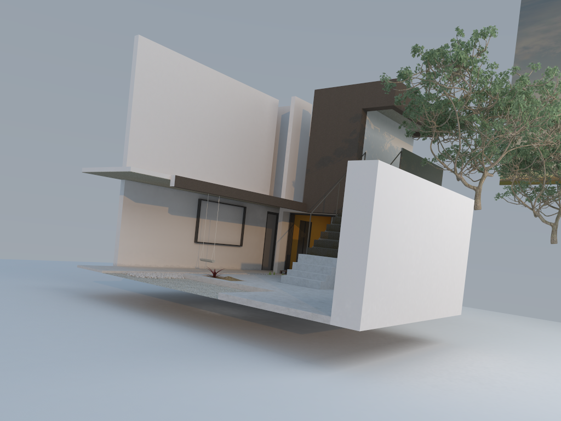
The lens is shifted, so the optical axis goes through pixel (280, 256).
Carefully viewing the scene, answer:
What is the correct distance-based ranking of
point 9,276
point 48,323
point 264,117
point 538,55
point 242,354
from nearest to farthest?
1. point 242,354
2. point 48,323
3. point 9,276
4. point 264,117
5. point 538,55

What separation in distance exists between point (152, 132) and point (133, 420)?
31.8 ft

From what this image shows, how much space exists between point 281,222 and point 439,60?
739 cm

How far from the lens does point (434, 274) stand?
8.59 m

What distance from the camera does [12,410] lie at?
14.3 ft

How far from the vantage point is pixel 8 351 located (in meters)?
6.16

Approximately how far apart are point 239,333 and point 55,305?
3894mm

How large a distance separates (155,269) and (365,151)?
6922 mm

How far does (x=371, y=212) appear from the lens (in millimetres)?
6619

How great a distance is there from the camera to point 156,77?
41.2 ft

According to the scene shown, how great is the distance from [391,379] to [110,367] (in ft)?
12.3

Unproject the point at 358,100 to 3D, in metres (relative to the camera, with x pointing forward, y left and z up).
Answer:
(13.93, -2.23, 4.50)

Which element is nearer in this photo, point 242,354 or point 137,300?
point 242,354

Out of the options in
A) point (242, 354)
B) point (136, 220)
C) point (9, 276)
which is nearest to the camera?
point (242, 354)

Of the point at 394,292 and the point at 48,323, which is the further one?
the point at 48,323

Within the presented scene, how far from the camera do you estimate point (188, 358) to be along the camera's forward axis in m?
6.73

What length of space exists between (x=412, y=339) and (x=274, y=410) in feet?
19.1

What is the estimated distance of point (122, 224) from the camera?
1223cm

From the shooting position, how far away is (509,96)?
397 inches

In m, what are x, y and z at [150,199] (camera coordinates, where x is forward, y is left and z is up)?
(12.80, 3.44, 1.51)

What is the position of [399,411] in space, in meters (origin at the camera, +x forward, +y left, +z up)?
(5.44, -1.33, -1.74)

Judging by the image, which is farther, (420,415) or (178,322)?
(178,322)

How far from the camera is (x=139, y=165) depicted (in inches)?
490
